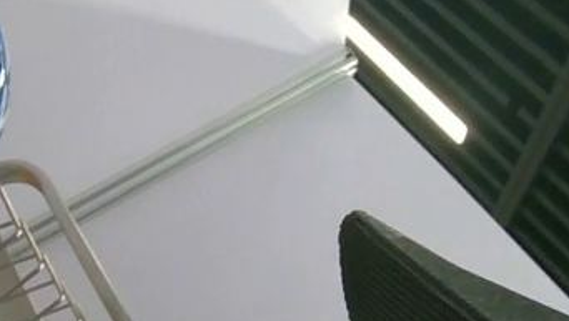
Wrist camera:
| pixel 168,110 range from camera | 1.001 meters. |
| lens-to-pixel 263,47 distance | 1.028 meters. |
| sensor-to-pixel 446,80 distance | 2.942 meters. |
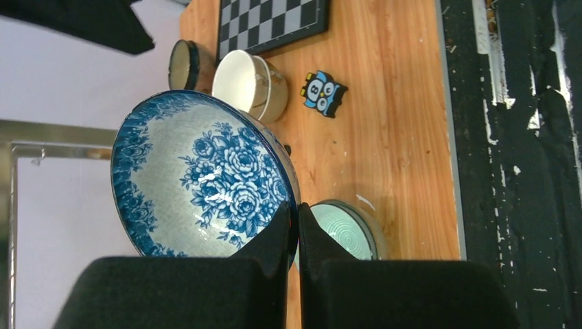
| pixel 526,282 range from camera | 0.260 meters. |
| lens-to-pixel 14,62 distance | 0.608 meters. |
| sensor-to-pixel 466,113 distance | 0.302 meters. |
